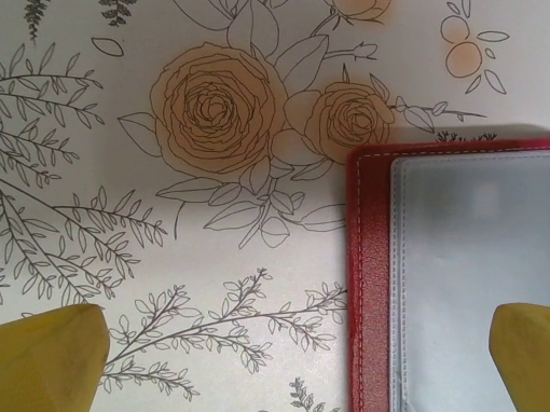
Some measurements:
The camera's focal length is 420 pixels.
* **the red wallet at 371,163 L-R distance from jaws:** 1.9 centimetres to the right
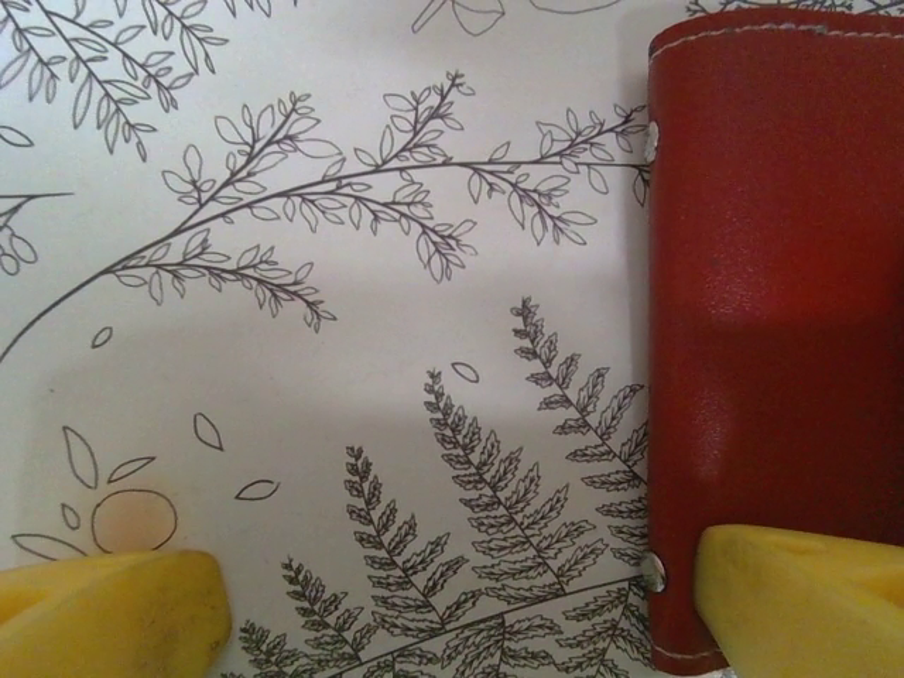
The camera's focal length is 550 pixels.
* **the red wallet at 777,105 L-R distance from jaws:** 4.9 centimetres to the right
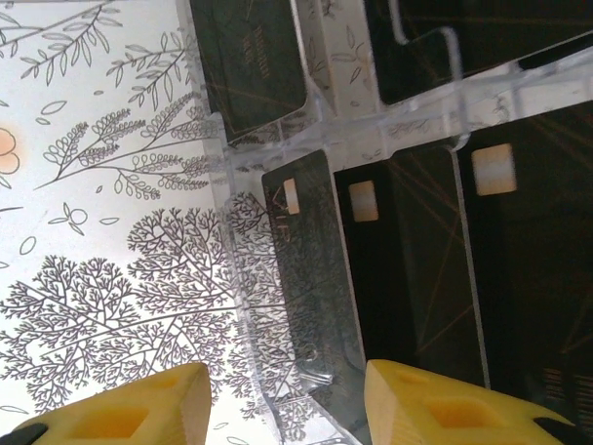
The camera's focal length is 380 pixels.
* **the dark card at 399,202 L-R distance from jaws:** 2.9 centimetres to the right
